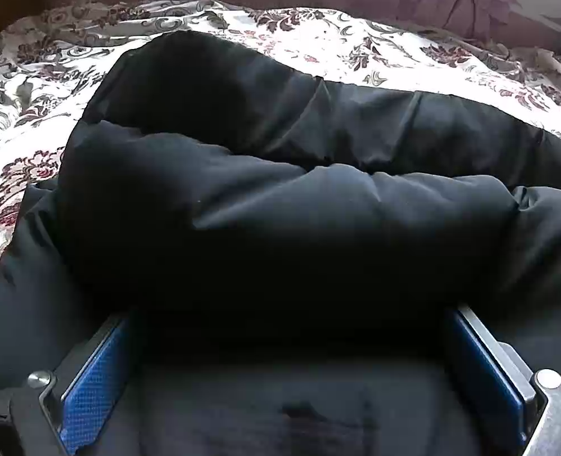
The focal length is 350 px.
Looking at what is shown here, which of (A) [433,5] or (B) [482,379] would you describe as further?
(A) [433,5]

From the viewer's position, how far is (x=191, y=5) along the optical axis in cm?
73.8

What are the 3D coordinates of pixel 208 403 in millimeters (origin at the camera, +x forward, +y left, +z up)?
(90, 21, -51)

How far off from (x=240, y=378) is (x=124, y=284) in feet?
0.149

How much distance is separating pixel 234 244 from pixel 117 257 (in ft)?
0.123

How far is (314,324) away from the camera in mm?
99

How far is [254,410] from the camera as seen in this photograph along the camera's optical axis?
3.49 inches

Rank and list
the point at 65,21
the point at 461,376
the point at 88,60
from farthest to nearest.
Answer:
the point at 65,21
the point at 88,60
the point at 461,376

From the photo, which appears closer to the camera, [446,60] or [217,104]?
[217,104]

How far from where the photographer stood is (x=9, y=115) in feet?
1.352

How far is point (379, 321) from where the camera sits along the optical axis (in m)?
0.099

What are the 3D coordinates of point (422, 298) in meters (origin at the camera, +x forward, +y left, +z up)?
(0.097, -0.043, -0.022)

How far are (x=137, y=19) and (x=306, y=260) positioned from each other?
2.906 feet

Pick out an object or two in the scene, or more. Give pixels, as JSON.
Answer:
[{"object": "large black padded jacket", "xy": [289, 209]}]

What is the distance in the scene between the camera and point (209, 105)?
11.6 centimetres

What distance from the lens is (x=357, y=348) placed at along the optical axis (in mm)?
103

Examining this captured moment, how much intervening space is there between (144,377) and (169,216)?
0.171 ft

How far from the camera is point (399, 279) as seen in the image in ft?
0.308
